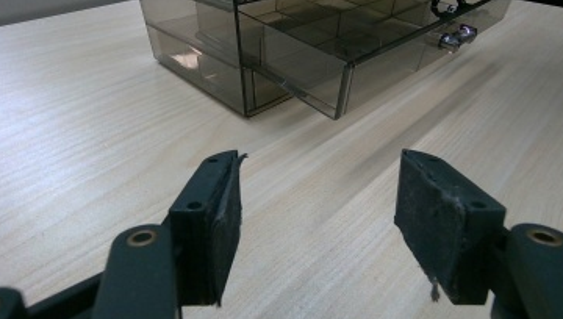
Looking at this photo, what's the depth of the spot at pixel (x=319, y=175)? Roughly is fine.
It's roughly 8 inches from the lens.
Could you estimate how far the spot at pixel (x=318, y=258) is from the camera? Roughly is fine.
About 6 inches from the camera.
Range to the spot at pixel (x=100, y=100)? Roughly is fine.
I'd say 11 inches.
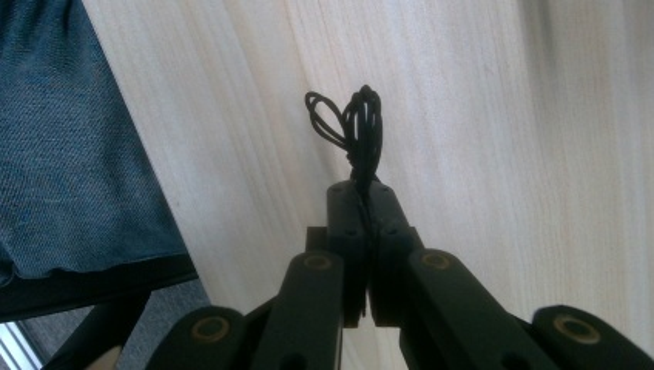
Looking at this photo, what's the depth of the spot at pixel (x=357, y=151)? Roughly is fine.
It's roughly 4 inches from the lens.
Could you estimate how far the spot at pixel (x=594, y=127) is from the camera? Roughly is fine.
About 6 inches from the camera.
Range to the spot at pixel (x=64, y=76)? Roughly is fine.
I'd say 6 inches.
